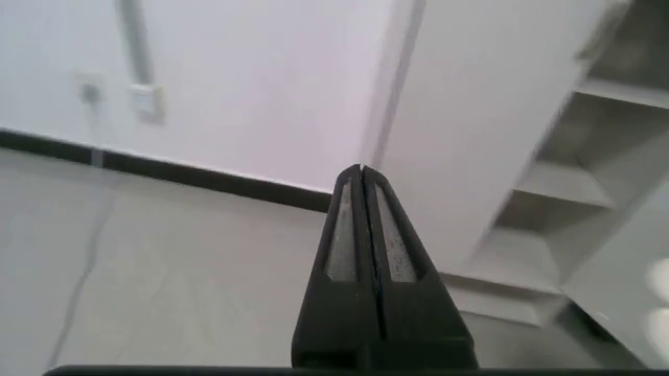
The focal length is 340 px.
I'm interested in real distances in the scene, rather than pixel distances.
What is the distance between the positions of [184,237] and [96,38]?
44.7cm

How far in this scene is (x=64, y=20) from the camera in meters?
0.661

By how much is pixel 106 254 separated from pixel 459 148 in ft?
2.401

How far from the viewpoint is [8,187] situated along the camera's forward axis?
0.798m

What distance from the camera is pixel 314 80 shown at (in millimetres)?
685

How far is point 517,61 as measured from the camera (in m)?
0.396

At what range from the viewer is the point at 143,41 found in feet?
2.195

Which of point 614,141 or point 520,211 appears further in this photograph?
point 520,211

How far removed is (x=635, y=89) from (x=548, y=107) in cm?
19.4

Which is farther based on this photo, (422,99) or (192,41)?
(192,41)

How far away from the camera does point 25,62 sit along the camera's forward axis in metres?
0.725

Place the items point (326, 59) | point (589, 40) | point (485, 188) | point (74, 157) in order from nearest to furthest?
point (589, 40)
point (485, 188)
point (326, 59)
point (74, 157)

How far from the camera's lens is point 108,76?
28.53 inches

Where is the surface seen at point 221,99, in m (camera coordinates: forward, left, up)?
(0.731, 0.243, 0.197)

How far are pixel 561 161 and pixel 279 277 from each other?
627mm

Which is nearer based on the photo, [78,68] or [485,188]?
[485,188]

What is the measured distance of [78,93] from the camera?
0.756 metres

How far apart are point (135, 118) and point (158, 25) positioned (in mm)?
236

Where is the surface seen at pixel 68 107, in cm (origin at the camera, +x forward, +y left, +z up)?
(78.3, 62.0, 19.6)

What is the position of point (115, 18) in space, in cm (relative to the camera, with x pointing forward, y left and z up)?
(64.9, 42.2, 33.5)

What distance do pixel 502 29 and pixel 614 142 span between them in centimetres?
39.6

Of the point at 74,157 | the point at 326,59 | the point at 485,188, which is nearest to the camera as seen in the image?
the point at 485,188

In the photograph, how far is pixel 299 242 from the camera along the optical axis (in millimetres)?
799
